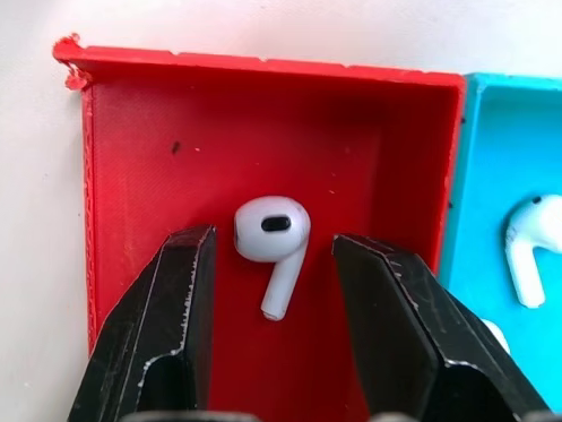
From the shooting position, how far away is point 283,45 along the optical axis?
0.109m

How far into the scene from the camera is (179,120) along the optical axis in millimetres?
101

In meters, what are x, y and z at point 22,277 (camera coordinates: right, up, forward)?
(-0.064, -0.016, 0.105)

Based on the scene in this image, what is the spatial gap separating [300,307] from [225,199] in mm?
33

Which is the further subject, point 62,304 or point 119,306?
point 62,304

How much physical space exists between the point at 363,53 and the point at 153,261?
0.075 meters

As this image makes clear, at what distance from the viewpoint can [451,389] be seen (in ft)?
0.206

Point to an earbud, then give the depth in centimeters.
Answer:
(269, 242), 9.9 centimeters

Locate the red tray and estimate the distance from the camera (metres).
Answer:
[131, 161], 0.101 metres

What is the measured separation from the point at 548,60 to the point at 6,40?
137mm

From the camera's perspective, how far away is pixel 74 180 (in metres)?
0.103

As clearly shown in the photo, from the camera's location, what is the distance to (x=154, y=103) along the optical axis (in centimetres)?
10.0

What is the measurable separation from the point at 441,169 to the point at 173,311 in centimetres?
5.6

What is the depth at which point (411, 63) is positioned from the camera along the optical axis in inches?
4.53

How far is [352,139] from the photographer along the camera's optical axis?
11.0cm

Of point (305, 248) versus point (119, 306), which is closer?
point (119, 306)

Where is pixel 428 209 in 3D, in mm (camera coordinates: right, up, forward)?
(29, 0, 90)

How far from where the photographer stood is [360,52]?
113 mm
